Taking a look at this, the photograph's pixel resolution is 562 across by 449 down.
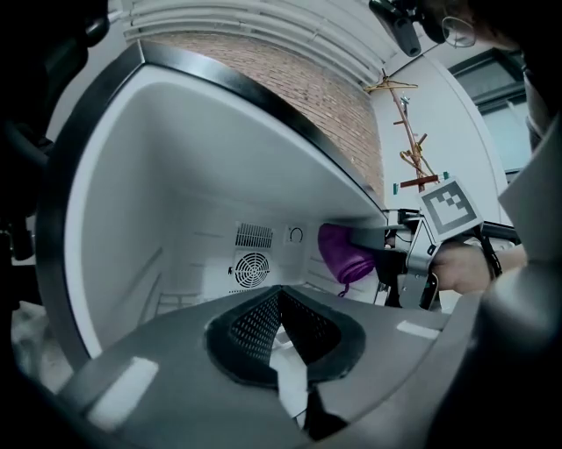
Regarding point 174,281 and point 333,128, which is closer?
point 174,281

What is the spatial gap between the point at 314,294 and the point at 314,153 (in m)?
0.100

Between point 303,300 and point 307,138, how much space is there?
106 millimetres

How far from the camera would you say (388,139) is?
1.133 m

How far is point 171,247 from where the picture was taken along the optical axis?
0.634 ft

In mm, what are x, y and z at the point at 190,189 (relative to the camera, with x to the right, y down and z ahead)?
(-154, -57, 203)

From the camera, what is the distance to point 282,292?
0.098 m

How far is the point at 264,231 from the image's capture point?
12.13 inches

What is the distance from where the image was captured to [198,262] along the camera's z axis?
0.733 feet

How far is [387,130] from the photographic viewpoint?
113.1 cm

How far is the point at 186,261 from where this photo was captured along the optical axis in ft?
0.687

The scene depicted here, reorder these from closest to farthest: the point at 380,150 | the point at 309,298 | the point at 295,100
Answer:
the point at 309,298, the point at 295,100, the point at 380,150

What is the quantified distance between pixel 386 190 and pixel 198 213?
1620mm

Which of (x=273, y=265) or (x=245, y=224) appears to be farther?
(x=273, y=265)

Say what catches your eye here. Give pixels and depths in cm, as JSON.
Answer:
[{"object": "fridge", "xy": [175, 203], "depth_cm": 19.4}]

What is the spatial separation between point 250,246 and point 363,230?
0.735 feet

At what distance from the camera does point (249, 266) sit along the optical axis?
0.922 feet

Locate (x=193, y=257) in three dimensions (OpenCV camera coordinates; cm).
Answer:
(-15.8, 6.5, 21.8)
